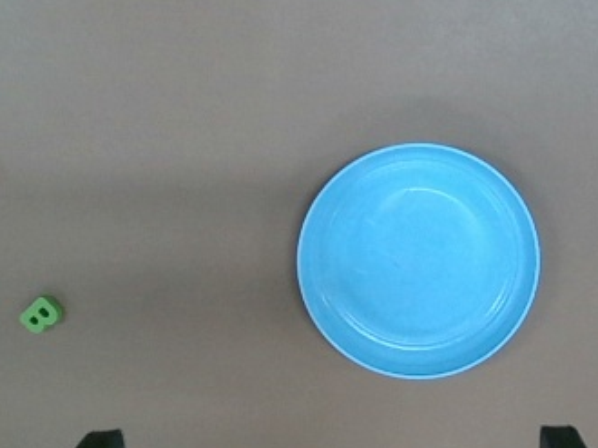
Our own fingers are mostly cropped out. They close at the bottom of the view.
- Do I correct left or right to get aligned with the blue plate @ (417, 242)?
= right
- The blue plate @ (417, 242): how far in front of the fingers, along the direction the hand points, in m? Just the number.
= 0.424
